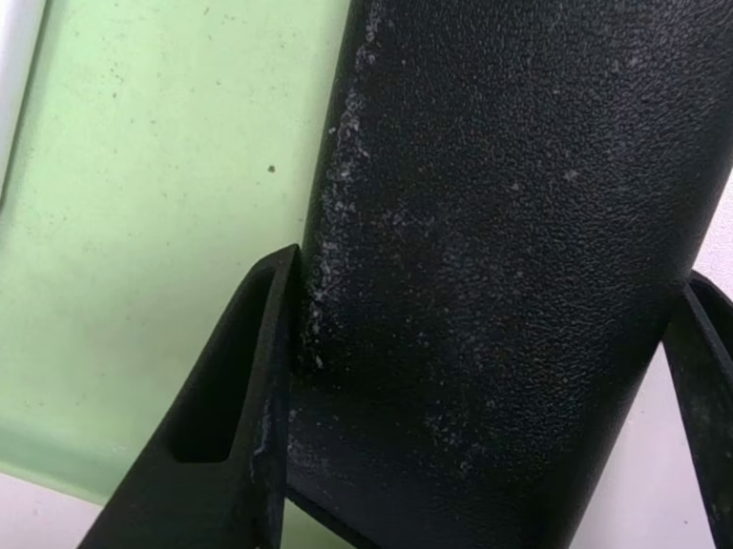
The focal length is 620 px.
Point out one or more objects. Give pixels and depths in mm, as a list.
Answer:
- black case (517, 186): 100 mm

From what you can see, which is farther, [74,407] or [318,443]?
[74,407]

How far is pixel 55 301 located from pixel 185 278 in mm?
36

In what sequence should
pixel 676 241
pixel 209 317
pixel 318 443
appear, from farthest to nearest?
pixel 209 317, pixel 318 443, pixel 676 241

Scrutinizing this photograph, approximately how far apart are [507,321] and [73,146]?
0.11 m

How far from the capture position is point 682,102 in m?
0.09

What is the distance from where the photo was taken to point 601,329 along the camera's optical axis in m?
0.10

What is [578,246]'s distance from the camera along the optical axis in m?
0.10

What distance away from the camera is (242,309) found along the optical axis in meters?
0.11

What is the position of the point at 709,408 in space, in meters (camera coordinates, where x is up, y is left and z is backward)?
(-0.021, -0.054, -0.092)

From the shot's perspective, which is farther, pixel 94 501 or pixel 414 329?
pixel 94 501

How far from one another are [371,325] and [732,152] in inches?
2.65

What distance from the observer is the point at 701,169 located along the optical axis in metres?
0.09

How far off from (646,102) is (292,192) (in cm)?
7.7

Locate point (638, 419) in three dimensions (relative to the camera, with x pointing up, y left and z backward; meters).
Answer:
(-0.033, -0.061, -0.131)

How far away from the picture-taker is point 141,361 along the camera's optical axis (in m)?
0.16

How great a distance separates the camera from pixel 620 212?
9.6 centimetres

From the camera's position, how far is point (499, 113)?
3.88 inches
